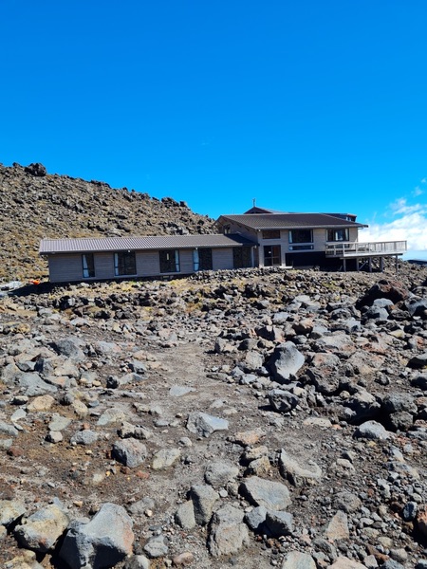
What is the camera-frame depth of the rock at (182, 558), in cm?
532.0
